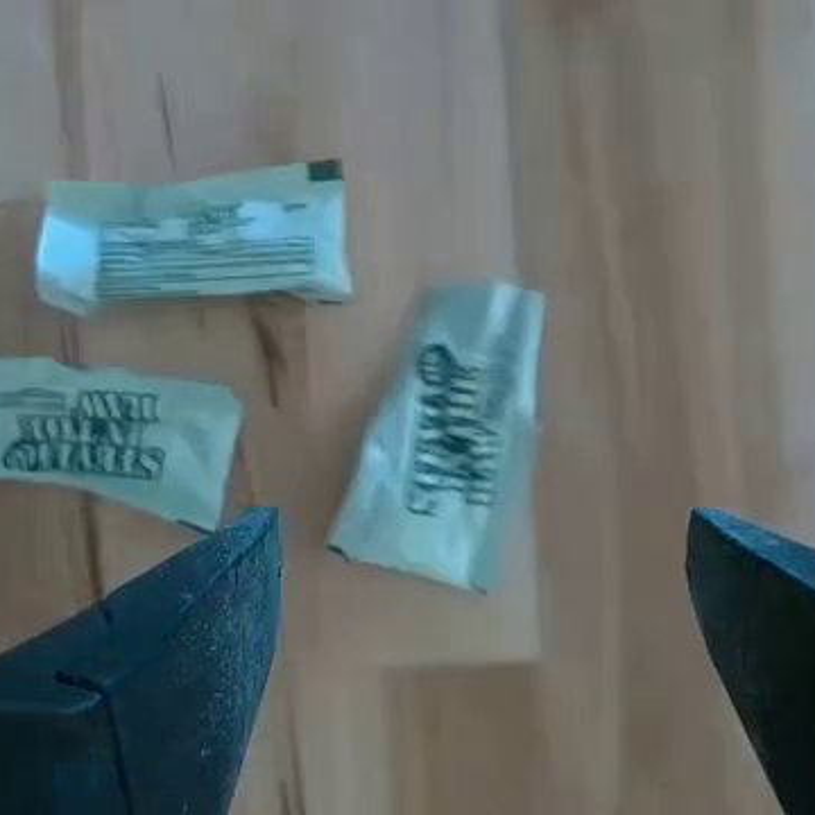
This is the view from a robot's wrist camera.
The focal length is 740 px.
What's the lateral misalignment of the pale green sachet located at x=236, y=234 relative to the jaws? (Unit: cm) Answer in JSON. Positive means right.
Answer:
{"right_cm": -4.8}
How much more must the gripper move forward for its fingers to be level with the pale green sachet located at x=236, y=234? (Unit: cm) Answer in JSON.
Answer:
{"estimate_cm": 5.3}
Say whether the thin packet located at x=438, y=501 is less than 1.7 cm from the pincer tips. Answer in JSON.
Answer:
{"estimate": false}
